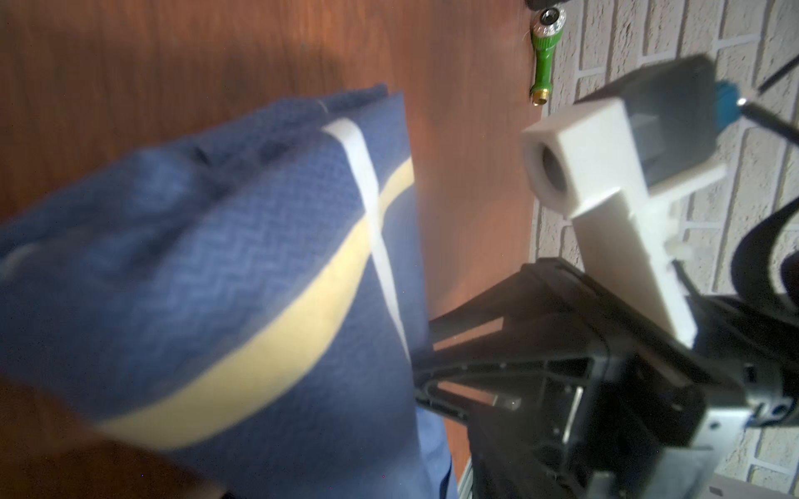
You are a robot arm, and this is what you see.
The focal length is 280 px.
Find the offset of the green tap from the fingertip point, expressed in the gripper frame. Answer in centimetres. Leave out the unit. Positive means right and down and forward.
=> [19.0, -16.8, 36.7]
